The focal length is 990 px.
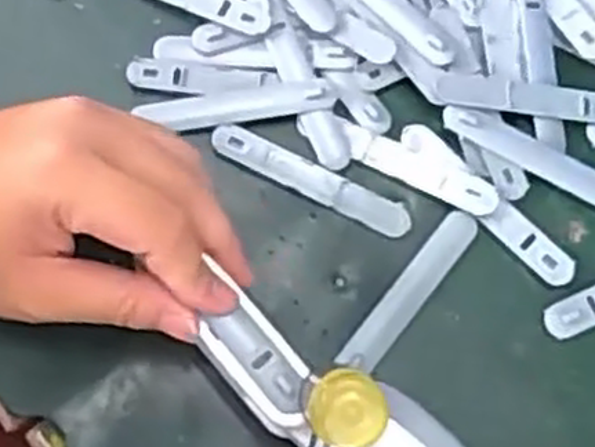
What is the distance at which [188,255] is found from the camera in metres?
0.368

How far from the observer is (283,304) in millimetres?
435

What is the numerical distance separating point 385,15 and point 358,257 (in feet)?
0.375

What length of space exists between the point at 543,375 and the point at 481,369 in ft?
0.087

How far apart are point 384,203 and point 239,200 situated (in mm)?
65

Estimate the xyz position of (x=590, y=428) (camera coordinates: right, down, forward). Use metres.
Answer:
(0.122, 0.084, 0.431)

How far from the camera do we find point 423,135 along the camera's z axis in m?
0.453

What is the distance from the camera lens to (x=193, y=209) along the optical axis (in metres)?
0.373

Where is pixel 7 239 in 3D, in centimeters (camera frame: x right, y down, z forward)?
(-10.5, 0.6, 35.8)

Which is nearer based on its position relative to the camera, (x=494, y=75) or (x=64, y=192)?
(x=64, y=192)

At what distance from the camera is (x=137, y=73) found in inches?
17.79

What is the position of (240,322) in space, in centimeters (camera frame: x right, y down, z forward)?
(-2.2, 3.7, 38.7)

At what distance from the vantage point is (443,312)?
0.440m

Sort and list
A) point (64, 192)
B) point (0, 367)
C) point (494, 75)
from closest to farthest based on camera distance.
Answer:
point (64, 192) < point (0, 367) < point (494, 75)

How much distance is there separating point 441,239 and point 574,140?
0.080 metres

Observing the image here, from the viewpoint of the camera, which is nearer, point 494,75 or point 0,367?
point 0,367

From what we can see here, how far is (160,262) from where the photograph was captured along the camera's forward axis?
1.190 ft

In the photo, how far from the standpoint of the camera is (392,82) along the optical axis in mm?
460

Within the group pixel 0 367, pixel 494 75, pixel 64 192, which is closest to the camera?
pixel 64 192

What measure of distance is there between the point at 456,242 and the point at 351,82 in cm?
8.7

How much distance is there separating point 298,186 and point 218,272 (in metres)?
0.074

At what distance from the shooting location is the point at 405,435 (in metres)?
0.368
